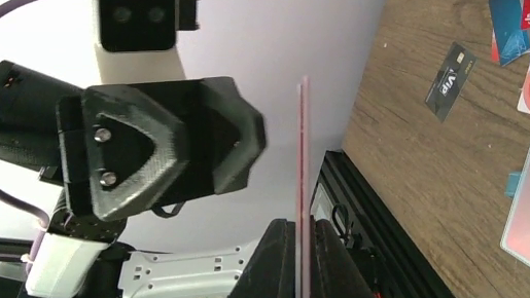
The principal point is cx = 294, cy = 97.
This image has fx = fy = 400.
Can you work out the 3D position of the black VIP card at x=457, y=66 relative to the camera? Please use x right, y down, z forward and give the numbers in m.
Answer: (0.189, -0.036, 0.465)
